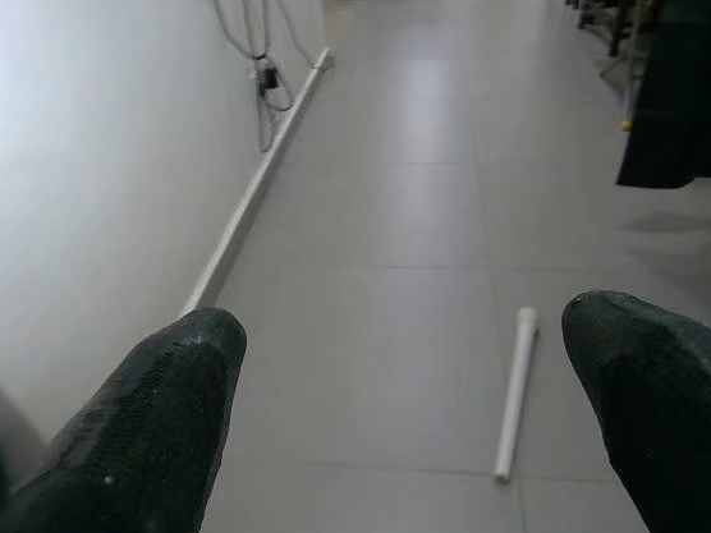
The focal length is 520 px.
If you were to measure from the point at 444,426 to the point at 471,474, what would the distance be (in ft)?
0.321

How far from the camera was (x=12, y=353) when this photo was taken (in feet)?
2.316

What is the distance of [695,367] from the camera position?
0.068 m

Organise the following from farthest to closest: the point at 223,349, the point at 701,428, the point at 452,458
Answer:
the point at 452,458, the point at 223,349, the point at 701,428

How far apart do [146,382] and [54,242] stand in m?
0.802

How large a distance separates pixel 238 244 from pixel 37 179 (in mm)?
663

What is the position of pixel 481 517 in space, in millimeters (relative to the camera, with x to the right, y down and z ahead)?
(205, 407, 845)

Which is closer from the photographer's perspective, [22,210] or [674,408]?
[674,408]

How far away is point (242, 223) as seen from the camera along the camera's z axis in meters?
1.413

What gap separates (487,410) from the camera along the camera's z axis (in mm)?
968

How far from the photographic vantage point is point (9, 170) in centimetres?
67.9

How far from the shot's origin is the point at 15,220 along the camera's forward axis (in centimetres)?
69.6

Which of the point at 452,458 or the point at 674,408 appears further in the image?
the point at 452,458

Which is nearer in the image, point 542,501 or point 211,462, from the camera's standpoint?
point 211,462

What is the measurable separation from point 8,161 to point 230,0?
827mm

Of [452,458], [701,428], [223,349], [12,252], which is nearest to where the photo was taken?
[701,428]

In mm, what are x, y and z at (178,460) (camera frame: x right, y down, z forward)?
(-23, 26, 70)

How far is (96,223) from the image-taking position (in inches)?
33.40

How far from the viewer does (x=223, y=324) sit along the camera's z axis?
94mm

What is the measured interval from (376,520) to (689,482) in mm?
881

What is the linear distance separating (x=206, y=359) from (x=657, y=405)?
67 mm

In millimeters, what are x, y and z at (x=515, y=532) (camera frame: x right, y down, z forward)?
(255, 423, 826)

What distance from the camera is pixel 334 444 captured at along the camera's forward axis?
0.951 metres
